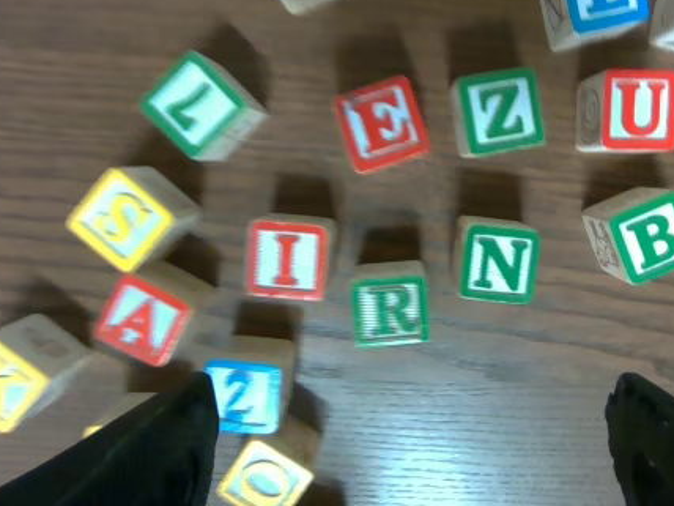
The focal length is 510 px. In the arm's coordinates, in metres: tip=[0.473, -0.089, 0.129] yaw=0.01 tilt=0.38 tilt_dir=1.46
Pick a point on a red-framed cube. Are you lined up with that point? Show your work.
Red-framed cube: at (378, 112)
Spot straight below the gripper: (393, 287)
Error right in the picture: about -0.005 m
Error up in the picture: about 0.067 m
Picture right, in the arm's axes = (cos(yaw), sin(yaw)) = (cos(0.01), sin(0.01)) = (1.000, 0.010)
Picture up, in the arm's axes = (-sin(yaw), cos(yaw)) = (-0.010, 1.000)
Move = error right * picture right + error up * picture up = -0.005 * (1.000, 0.010) + 0.067 * (-0.010, 1.000) = (-0.006, 0.067) m
Target = tip + move = (0.473, -0.089) + (-0.006, 0.067) = (0.467, -0.022) m
Length of the move = sqrt((-0.006)^2 + 0.067^2) = 0.067 m
Lined up (within 0.02 m)? 0.067 >= 0.02, so no
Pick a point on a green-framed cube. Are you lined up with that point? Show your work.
Green-framed cube: at (200, 106)
Spot straight below the gripper: (393, 287)
Error right in the picture: about -0.072 m
Error up in the picture: about 0.069 m
Picture right, in the arm's axes = (cos(yaw), sin(yaw)) = (cos(0.01), sin(0.01)) = (1.000, 0.010)
Picture up, in the arm's axes = (-sin(yaw), cos(yaw)) = (-0.010, 1.000)
Move = error right * picture right + error up * picture up = -0.072 * (1.000, 0.010) + 0.069 * (-0.010, 1.000) = (-0.073, 0.068) m
Target = tip + move = (0.473, -0.089) + (-0.073, 0.068) = (0.400, -0.021) m
Length of the move = sqrt((-0.073)^2 + 0.068^2) = 0.100 m
Lined up (within 0.02 m)? 0.100 >= 0.02, so no
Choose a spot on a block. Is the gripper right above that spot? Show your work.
Block: at (21, 363)
Spot straight below the gripper: (393, 287)
Error right in the picture: about -0.146 m
Error up in the picture: about -0.031 m
Picture right, in the arm's axes = (cos(yaw), sin(yaw)) = (cos(0.01), sin(0.01)) = (1.000, 0.010)
Picture up, in the arm's axes = (-sin(yaw), cos(yaw)) = (-0.010, 1.000)
Move = error right * picture right + error up * picture up = -0.146 * (1.000, 0.010) + (-0.031) * (-0.010, 1.000) = (-0.146, -0.032) m
Target = tip + move = (0.473, -0.089) + (-0.146, -0.032) = (0.327, -0.121) m
Length of the move = sqrt((-0.146)^2 + (-0.032)^2) = 0.149 m
Lined up (within 0.02 m)? 0.149 >= 0.02, so no
